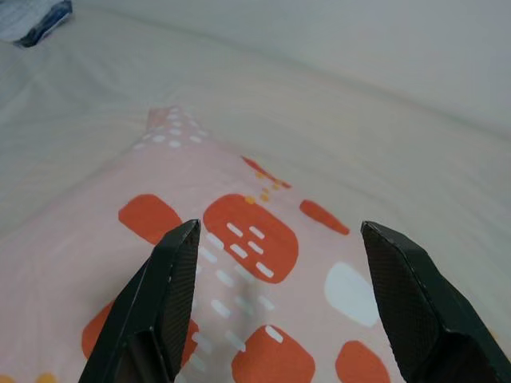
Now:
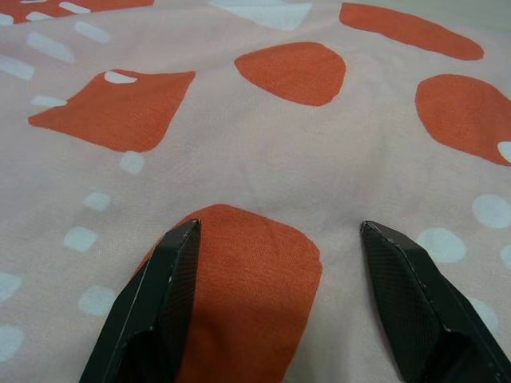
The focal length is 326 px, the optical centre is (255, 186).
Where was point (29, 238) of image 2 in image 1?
out of view
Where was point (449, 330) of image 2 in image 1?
on the gripper
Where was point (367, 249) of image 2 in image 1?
on the gripper
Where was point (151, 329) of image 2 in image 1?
on the gripper
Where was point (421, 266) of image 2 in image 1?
on the gripper
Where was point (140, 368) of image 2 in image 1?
on the gripper
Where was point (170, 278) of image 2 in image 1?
on the gripper
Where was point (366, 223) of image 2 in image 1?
on the gripper
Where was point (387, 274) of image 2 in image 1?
on the gripper
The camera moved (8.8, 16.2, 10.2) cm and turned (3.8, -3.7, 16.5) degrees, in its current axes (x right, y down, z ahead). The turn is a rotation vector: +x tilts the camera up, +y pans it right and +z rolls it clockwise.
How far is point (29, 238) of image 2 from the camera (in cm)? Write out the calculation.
Same point in image 1: out of view, so can't triangulate
Depth ≈ 9.9 cm
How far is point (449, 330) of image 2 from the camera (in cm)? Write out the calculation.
Same point in image 1: it moves with the camera, so can't triangulate
Depth ≈ 6.5 cm
